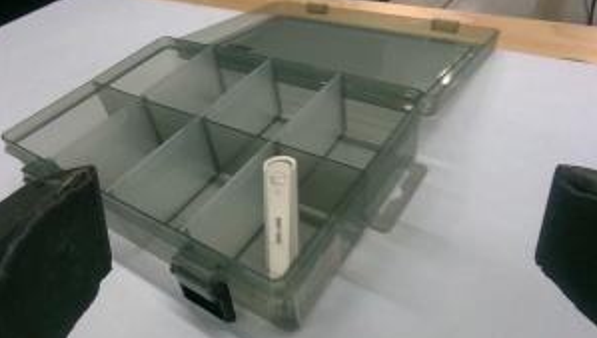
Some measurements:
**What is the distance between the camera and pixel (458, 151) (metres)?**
Pixel (458, 151) sits about 0.245 metres away.

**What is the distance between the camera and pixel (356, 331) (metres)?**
Pixel (356, 331) sits about 0.173 metres away.

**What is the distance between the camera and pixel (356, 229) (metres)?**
Pixel (356, 229) sits about 0.195 metres away.

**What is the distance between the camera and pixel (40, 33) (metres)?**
Pixel (40, 33) sits about 0.468 metres away.

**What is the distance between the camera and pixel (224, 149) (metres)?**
Pixel (224, 149) sits about 0.231 metres away.

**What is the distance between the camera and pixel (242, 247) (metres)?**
Pixel (242, 247) sits about 0.197 metres away.

